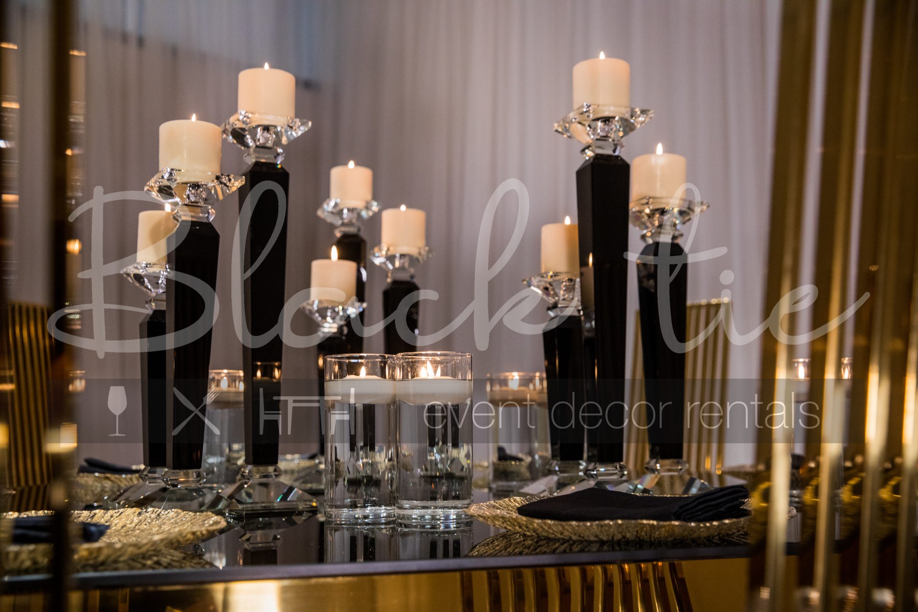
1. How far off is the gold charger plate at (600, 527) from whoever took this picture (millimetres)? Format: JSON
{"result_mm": 1223}
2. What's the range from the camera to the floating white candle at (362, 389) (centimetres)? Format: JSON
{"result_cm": 141.9}
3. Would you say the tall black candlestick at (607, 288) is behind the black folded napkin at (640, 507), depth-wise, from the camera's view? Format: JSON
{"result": true}
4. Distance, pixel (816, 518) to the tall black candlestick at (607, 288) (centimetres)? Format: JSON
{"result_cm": 68.5}
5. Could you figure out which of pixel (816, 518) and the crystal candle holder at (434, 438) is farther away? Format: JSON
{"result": "crystal candle holder at (434, 438)"}
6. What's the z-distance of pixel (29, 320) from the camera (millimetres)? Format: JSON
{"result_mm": 2252}
